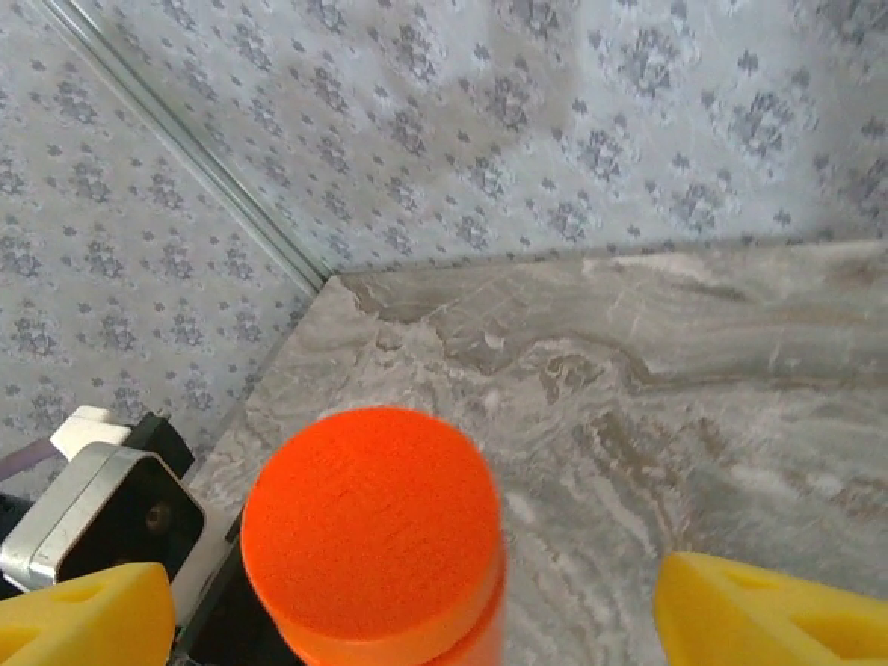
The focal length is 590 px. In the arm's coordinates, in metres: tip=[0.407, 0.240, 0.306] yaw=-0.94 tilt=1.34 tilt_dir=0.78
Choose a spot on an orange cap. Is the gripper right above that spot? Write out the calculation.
Orange cap: at (372, 532)
Spot straight below the gripper: (436, 604)
Gap right in the image ≈ -0.010 m
Gap up in the image ≈ 0.013 m
Image right, in the arm's axes = (cos(yaw), sin(yaw)) = (cos(-0.94), sin(-0.94)) = (0.590, -0.808)
Image up, in the arm's axes = (-sin(yaw), cos(yaw)) = (0.808, 0.590)
Move = gap right × image right + gap up × image up = -0.010 × (0.590, -0.808) + 0.013 × (0.808, 0.590) = (0.005, 0.016) m
New position = tip + move = (0.407, 0.240) + (0.005, 0.016) = (0.412, 0.256) m
Distance to move = √(0.005² + 0.016²) = 0.017 m
Lined up (within 0.02 m)? 0.017 < 0.02, so yes
